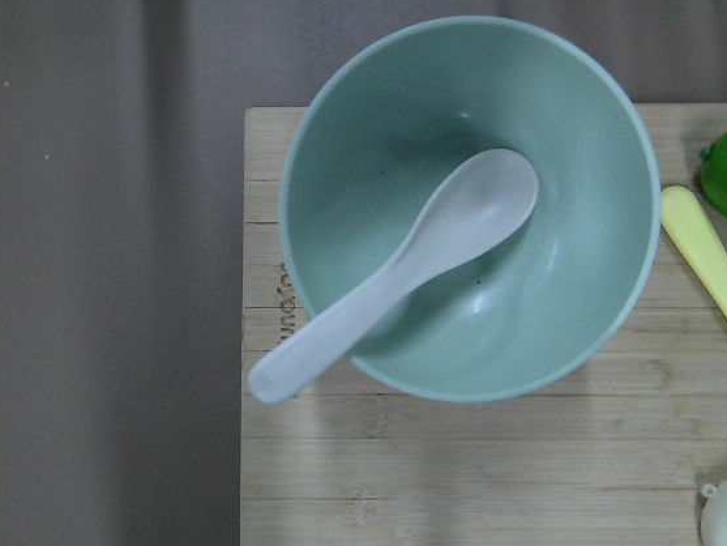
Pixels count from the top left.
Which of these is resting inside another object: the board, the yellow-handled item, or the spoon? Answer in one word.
Spoon
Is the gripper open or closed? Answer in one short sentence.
The gripper can't be seen in this photo, so there's no telling.
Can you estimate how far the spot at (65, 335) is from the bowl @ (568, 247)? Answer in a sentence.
A straight line from the bowl @ (568, 247) to the spot at (65, 335) would be 261 millimetres long.
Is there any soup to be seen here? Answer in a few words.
No, there's no soup.
